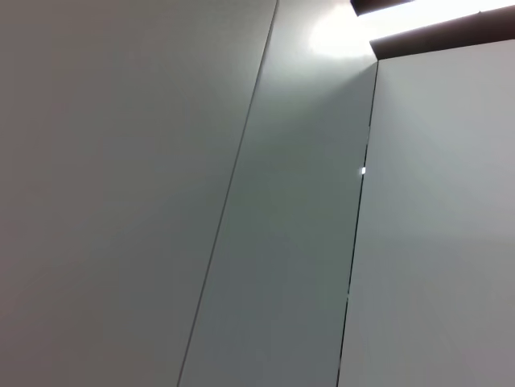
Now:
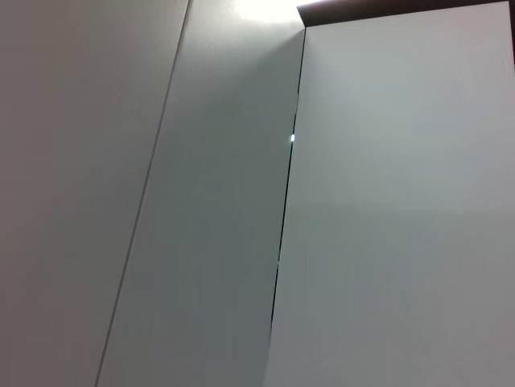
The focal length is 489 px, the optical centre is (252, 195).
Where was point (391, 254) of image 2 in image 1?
[465, 284]
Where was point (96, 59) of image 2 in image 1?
[186, 93]
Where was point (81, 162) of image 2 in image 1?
[171, 182]
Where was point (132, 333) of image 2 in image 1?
[209, 340]
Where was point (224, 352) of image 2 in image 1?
[293, 371]
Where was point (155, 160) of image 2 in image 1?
[233, 182]
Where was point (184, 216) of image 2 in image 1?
[258, 236]
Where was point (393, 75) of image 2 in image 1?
[467, 105]
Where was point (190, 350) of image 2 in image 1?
[261, 364]
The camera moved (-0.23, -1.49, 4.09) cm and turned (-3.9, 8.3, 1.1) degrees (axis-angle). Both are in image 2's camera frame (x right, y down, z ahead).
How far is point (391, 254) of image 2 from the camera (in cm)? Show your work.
Same point in image 1: (465, 284)
Lens distortion: small
Without the rotation = (465, 284) rotated by (3.9, -8.3, -1.1) degrees = (385, 243)
Disparity in y = 243 − 254 = -11 px
Pixels from centre = 243 − 195 = 48 px
Depth = (focal length × move down − pixels from centre × move ahead) / disparity = (489 × (-1.49) − 48 × 4.09) / (-11) = (-728.61 − 196.32) / (-11) = -924.93 / (-11) = 84.1 cm
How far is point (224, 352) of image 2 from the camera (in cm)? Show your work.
Same point in image 1: (293, 371)
Lens distortion: small
Without the rotation = (293, 371) rotated by (3.9, -8.3, -1.1) degrees = (225, 334)
Disparity in y = 334 − 352 = -18 px
Pixels from centre = 334 − 195 = 139 px
Depth = (focal length × move down − pixels from centre × move ahead) / disparity = (489 × (-1.49) − 139 × 4.09) / (-18) = (-728.61 − 568.51) / (-18) = -1297.12 / (-18) = 72.1 cm
